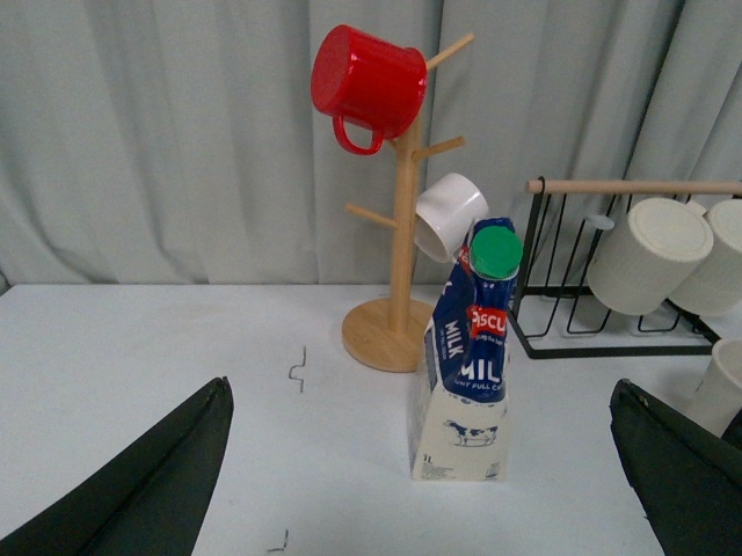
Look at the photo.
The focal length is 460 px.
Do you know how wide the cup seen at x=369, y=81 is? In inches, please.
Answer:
3.4 inches
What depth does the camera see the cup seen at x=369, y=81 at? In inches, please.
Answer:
13.1 inches
